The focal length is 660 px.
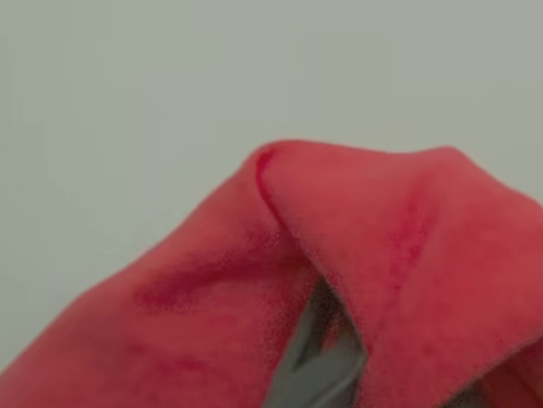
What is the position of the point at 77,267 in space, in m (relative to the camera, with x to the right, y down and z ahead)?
(-0.128, 0.043, 0.463)

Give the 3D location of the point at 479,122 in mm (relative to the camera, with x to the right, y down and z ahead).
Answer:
(162, -64, 491)

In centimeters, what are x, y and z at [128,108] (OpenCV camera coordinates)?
(-9.2, -6.2, 44.9)

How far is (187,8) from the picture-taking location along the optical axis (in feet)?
1.45

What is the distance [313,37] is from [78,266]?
0.731 ft

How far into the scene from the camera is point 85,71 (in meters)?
0.44

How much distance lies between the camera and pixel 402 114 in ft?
1.57

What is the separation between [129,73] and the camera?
0.45m

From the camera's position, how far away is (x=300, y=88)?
464 mm

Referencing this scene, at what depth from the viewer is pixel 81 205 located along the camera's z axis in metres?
0.46

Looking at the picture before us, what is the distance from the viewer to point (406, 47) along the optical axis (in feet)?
1.54

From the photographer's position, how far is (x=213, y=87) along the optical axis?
45.4cm

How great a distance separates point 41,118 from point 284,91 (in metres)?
0.16

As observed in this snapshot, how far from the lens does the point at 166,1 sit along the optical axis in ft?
1.44

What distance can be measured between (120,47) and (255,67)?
3.40 inches

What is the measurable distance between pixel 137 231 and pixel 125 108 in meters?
0.08
